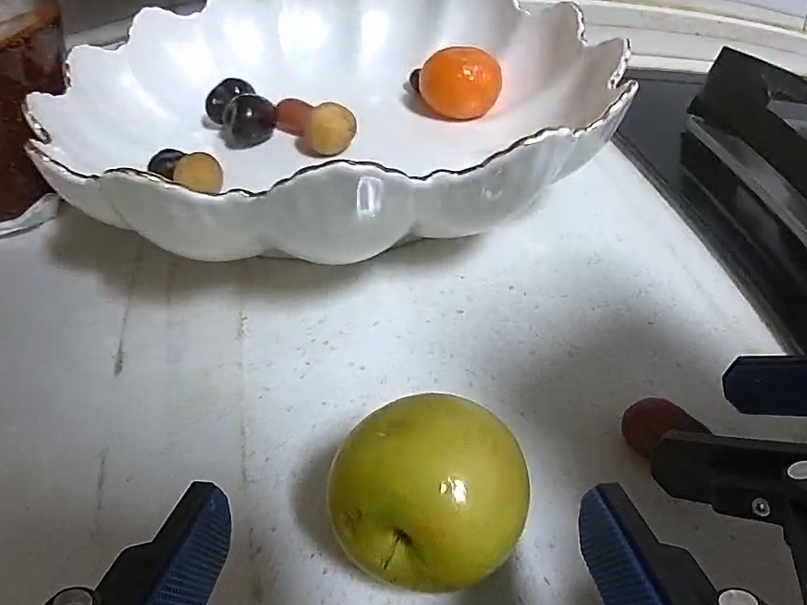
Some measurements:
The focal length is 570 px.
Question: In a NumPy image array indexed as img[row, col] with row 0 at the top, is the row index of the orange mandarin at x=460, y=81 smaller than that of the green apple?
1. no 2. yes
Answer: 2

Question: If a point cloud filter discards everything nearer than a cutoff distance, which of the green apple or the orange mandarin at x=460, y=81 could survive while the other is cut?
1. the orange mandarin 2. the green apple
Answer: 1

